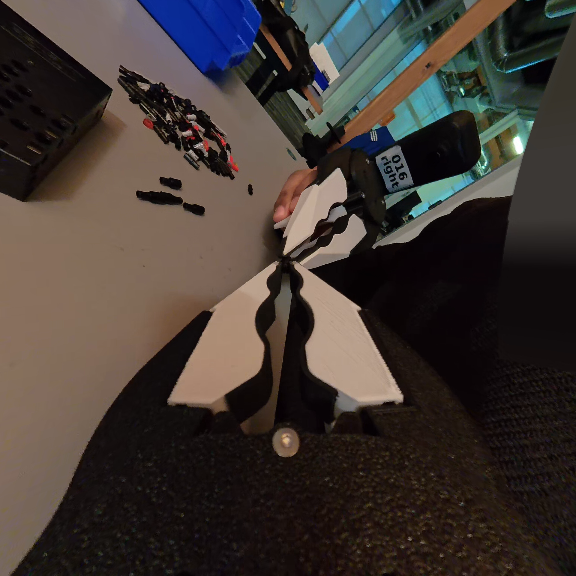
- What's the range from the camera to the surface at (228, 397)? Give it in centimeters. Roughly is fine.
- 6 cm
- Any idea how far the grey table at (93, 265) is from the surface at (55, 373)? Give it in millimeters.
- 56 mm
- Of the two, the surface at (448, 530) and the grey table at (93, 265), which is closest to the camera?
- the surface at (448, 530)
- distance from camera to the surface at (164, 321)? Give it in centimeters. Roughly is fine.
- 14 cm
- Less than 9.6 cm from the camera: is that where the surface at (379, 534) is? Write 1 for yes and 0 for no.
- 1
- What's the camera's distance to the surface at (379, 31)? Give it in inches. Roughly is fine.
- 188 in
